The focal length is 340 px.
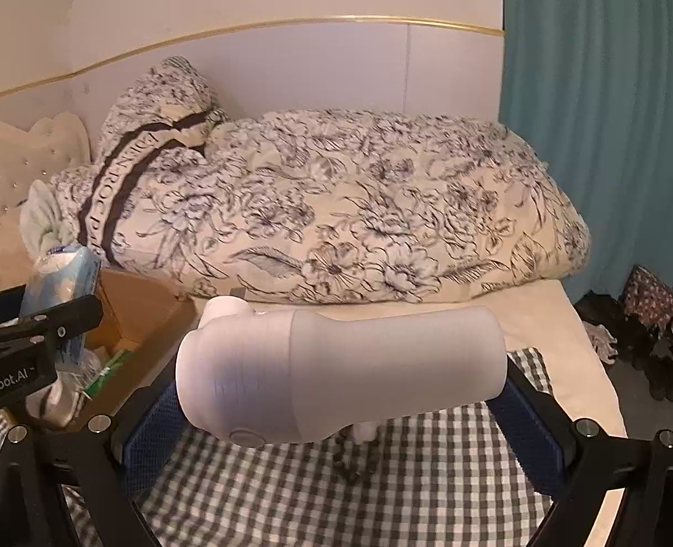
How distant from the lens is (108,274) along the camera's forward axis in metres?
0.433

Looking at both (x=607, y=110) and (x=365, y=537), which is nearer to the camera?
(x=365, y=537)

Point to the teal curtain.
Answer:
(649,106)

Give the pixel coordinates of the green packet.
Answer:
[111,368]

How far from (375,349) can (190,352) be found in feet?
0.167

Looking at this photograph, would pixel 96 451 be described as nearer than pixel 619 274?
Yes

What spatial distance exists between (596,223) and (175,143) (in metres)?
1.579

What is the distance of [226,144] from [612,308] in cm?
180.9

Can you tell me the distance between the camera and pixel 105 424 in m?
0.068

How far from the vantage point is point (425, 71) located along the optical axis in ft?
3.210

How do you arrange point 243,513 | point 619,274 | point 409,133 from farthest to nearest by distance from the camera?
point 619,274
point 409,133
point 243,513

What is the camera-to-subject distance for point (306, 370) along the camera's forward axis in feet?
0.277

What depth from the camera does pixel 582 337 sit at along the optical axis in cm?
47.1

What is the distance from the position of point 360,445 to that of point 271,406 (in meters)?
0.341

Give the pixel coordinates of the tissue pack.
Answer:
(64, 277)

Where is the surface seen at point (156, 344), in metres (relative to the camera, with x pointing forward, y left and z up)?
(0.330, 0.195, -0.079)

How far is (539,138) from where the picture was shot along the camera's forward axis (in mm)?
1036

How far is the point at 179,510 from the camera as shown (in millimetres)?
286

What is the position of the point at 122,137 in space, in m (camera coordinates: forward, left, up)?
(0.627, 0.496, 0.306)

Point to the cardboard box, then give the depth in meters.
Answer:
(141, 310), 0.447 meters

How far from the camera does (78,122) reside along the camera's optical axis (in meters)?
1.295
